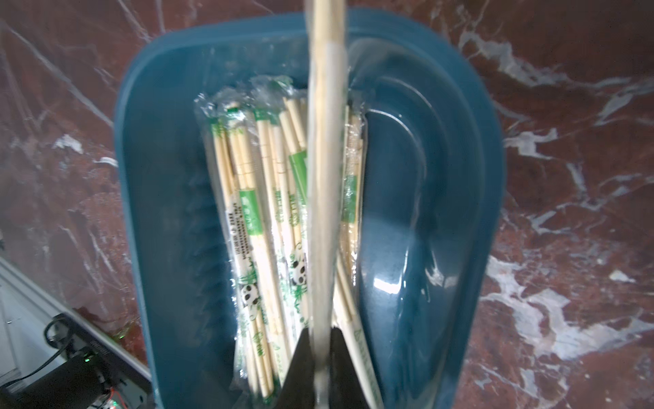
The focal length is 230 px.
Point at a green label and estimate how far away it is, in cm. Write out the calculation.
Location: (248, 195)
Edge pixels: (247, 190), (255, 235)
Size in the image = sqrt((255 - 247)^2 + (235 - 190)^2) = 46 px
True size ≈ 2.6 cm
Depth = focal length * true size / size in the image = 230 * 2.6 / 46 = 13.0 cm
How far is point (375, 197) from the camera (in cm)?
13.5
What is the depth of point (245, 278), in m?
0.16
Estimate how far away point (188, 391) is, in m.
0.17
